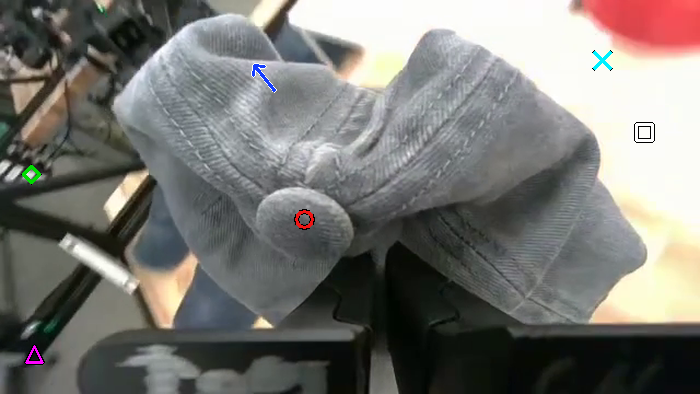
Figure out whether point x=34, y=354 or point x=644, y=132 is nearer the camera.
Point x=644, y=132.
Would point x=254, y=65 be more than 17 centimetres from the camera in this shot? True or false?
False.
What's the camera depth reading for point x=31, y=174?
Approx. 145.2 centimetres.
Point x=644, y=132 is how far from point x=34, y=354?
Approx. 106.1 centimetres.
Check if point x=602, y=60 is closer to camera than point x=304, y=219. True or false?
False.
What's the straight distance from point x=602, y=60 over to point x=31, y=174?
Approx. 191.8 centimetres.
